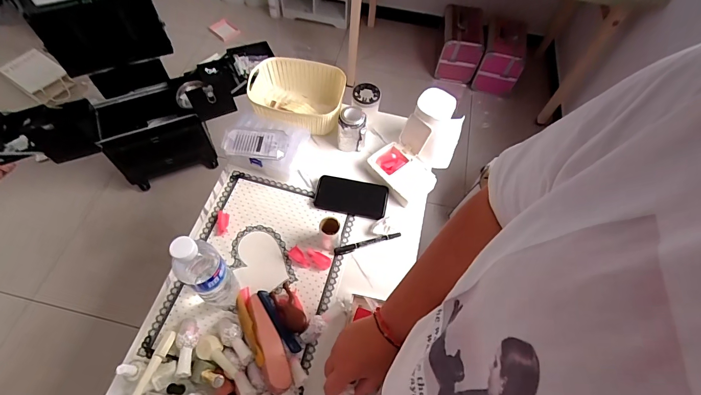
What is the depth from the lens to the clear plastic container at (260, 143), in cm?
78.9
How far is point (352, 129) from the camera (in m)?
0.782
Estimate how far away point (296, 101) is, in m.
0.805
